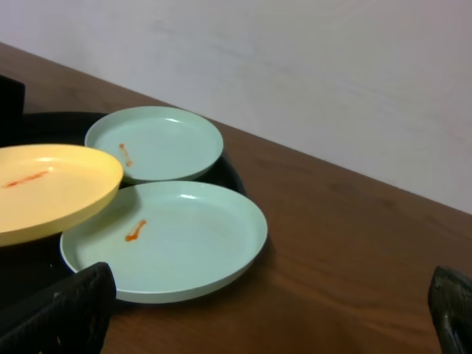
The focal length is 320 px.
Measured from the camera, the tray at pixel [2, 273] is two hundred fifty-nine millimetres away.
In this image, the yellow plate at pixel [32, 188] sits on the gripper's left.
Looking down the gripper's axis, the fingertips are behind the yellow plate at pixel [32, 188] by two hundred nineteen millimetres.
